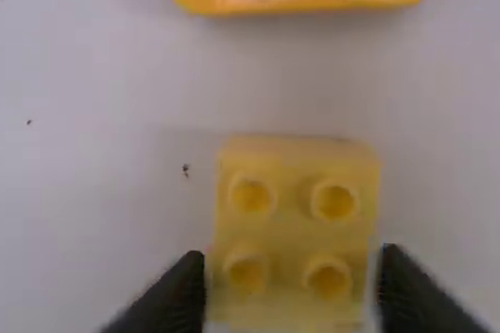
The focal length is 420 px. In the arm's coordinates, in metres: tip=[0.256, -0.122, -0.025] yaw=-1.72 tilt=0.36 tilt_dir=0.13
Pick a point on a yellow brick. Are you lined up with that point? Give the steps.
Yellow brick: at (298, 234)
Where the gripper would land: (293, 271)
Error right in the image ~ 0.002 m
Error up in the image ~ 0.012 m
Image right, in the arm's axes = (cos(yaw), sin(yaw)) = (cos(-1.72), sin(-1.72)) = (-0.149, -0.989)
Image up, in the arm's axes = (-sin(yaw), cos(yaw)) = (0.989, -0.149)
Move = error right * image right + error up * image up = 0.002 * (-0.149, -0.989) + 0.012 * (0.989, -0.149) = (0.012, -0.004) m
New position = tip + move = (0.256, -0.122) + (0.012, -0.004) = (0.268, -0.126) m
Length of the move = sqrt(0.012**2 + (-0.004)**2) = 0.013 m
Lined up (within 0.02 m)? 0.013 < 0.02, so yes
